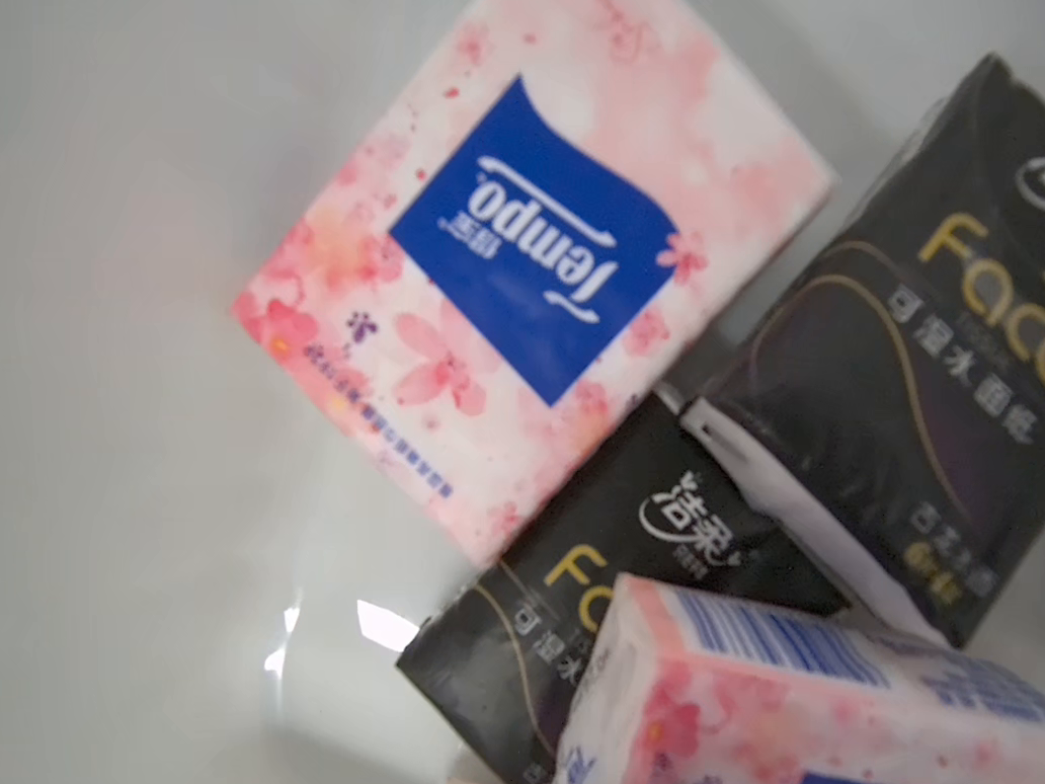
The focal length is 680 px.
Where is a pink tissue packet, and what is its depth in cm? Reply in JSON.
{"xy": [583, 175], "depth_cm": 9.3}
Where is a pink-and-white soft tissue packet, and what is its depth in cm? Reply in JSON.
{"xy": [881, 778], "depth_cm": 8.6}
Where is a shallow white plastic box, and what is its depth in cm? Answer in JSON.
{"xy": [138, 762], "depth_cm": 11.9}
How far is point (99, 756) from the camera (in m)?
0.113
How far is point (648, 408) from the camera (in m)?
0.102
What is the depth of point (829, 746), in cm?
8.5
